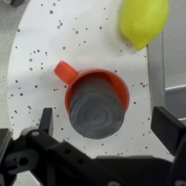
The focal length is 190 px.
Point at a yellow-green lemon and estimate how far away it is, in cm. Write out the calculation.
Pixel: (142, 21)
Edge pixels: (118, 25), (164, 25)
Apparent span = 164 - 118 = 46 px
Real span ≈ 3.8 cm
Distance from the camera = focal length · real span / apparent span = 190 · 3.8 / 46 = 15.7 cm
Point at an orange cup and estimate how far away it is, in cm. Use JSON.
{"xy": [121, 86], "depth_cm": 16.9}
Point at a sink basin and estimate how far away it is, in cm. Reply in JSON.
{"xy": [156, 77], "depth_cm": 20.4}
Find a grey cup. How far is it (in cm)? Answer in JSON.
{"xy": [96, 115], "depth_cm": 14.4}
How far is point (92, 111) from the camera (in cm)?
14.3
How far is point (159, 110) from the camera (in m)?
0.15
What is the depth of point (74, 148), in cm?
9.4
